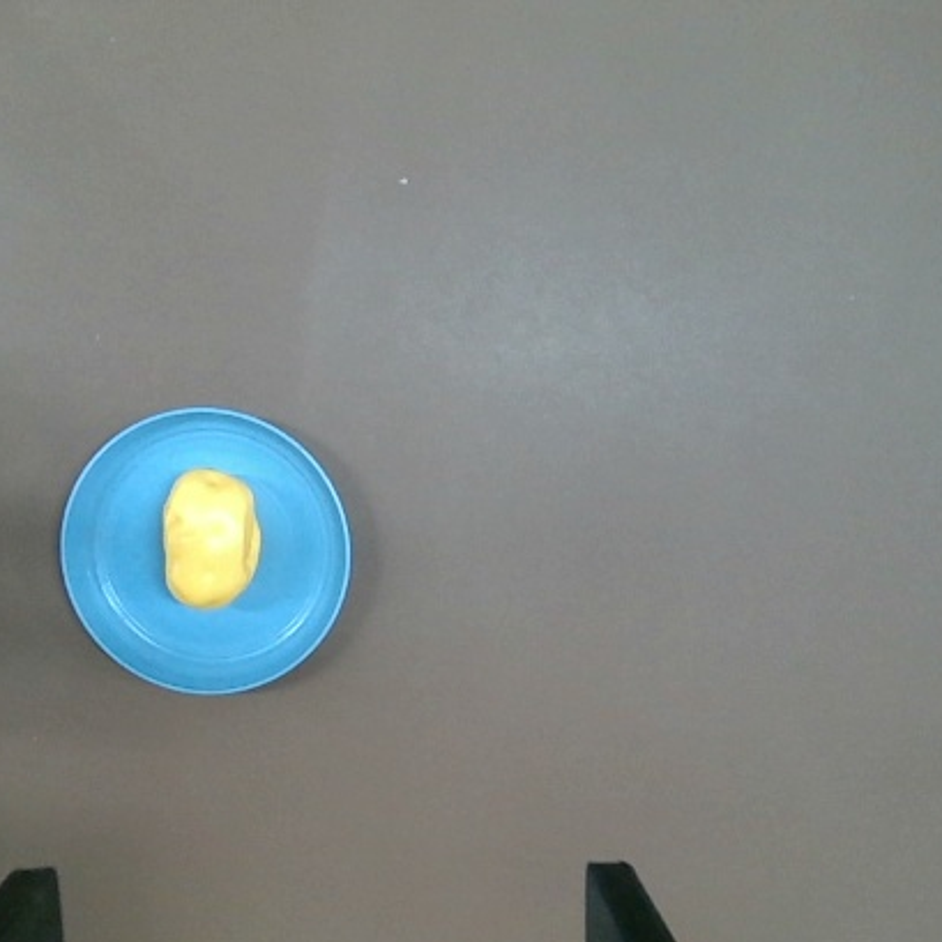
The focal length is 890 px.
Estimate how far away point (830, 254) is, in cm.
59.7
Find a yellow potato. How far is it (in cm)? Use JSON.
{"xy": [210, 528], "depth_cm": 57.7}
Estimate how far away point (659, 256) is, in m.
0.60
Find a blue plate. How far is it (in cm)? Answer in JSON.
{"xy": [226, 650], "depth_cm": 63.2}
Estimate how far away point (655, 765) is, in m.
0.66
